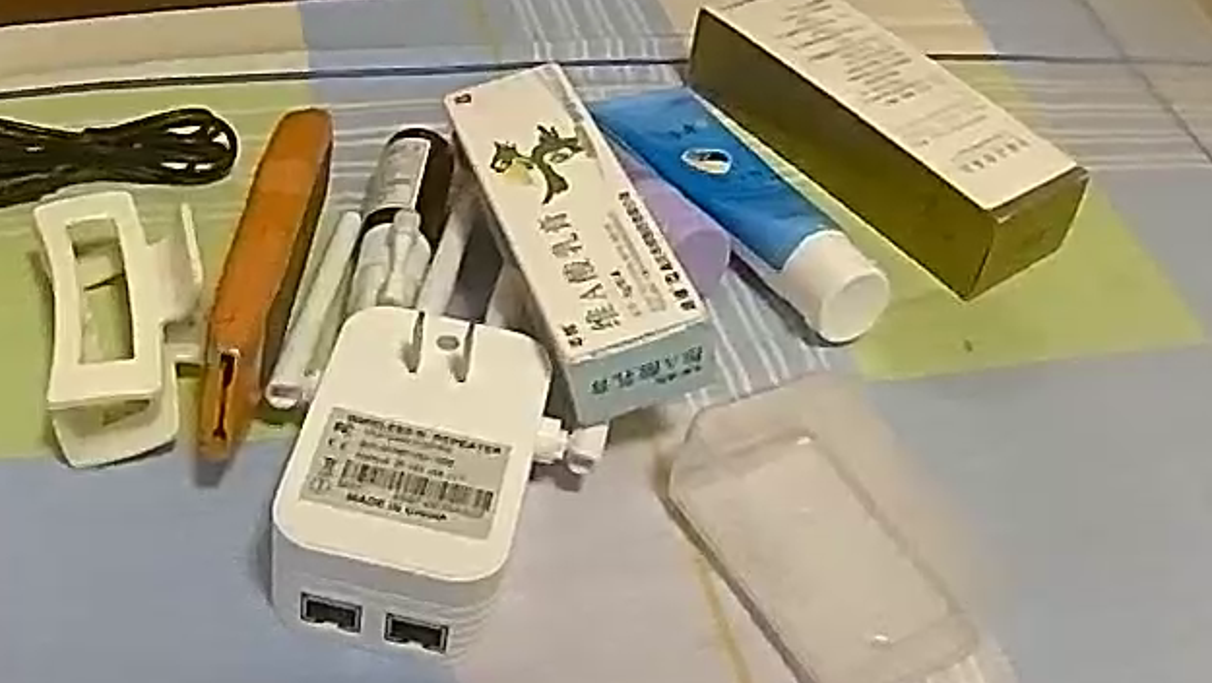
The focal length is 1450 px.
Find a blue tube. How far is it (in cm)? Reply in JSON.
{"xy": [737, 210], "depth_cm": 45.4}
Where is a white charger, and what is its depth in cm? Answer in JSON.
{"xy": [408, 487], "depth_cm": 34.3}
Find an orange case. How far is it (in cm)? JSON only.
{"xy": [260, 278], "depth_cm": 38.5}
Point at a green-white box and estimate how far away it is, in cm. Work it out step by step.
Pixel: (580, 241)
Edge pixels: (513, 269), (653, 212)
Apparent span = sqrt((653 - 513)^2 + (269 - 212)^2) = 151 px
True span: about 4.2 cm
Depth = focal length * true span / apparent span = 1450 * 4.2 / 151 = 40.3 cm
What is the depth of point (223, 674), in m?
0.344
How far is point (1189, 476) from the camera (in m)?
0.418
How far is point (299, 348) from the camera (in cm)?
39.2
